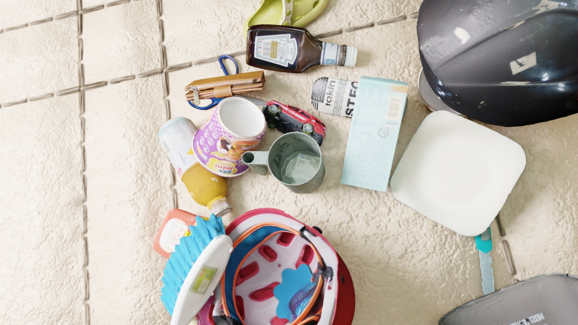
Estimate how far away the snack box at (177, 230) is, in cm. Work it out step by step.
Endpoints: (188, 211), (157, 252)
Physical span ≈ 8.5 cm
Span in the image = √((188 − 157)² + (252 − 211)²) = 51 px
Focal length ≈ 410 px
Depth = focal length × physical span ÷ span in the image = 410 × 8.5 ÷ 51 = 68.3 cm
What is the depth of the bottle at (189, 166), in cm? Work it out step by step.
Endpoints: (169, 119), (223, 215)
Physical span ≈ 19.1 cm
Span in the image = √((223 − 169)² + (215 − 119)²) = 110 px
Depth = focal length × physical span ÷ span in the image = 410 × 19.1 ÷ 110 = 71.2 cm
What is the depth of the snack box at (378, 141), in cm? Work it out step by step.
Endpoints: (385, 78), (364, 188)
Physical span ≈ 17.6 cm
Span in the image = √((385 − 364)² + (188 − 78)²) = 112 px
Depth = focal length × physical span ÷ span in the image = 410 × 17.6 ÷ 112 = 64.4 cm
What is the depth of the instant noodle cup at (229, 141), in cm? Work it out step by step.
Endpoints: (245, 99), (212, 172)
Physical span ≈ 13.3 cm
Span in the image = √((245 − 212)² + (172 − 99)²) = 80 px
Depth = focal length × physical span ÷ span in the image = 410 × 13.3 ÷ 80 = 68.2 cm
